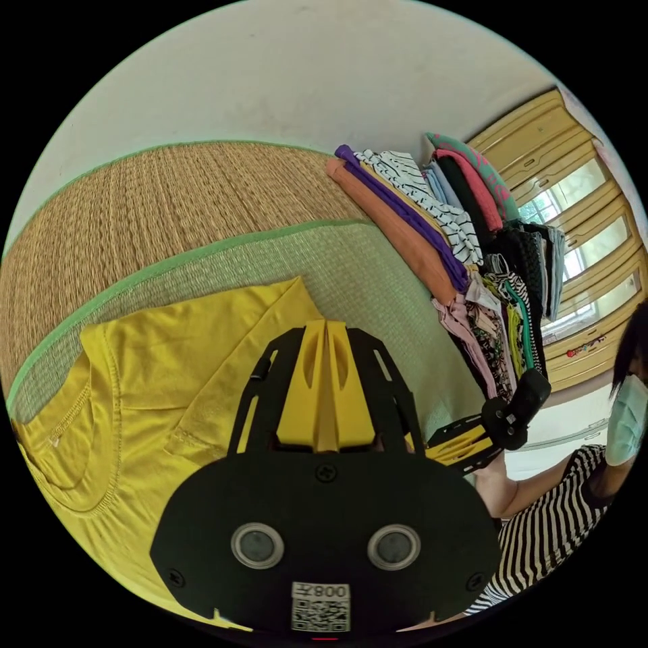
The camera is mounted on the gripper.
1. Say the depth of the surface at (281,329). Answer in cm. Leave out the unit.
27.4
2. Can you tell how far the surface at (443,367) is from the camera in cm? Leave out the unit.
50.9
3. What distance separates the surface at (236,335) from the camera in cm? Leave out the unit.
24.1
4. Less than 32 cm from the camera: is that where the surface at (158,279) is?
Yes
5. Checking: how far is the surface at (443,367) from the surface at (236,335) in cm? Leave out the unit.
55.5
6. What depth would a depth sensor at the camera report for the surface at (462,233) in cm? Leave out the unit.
40.9
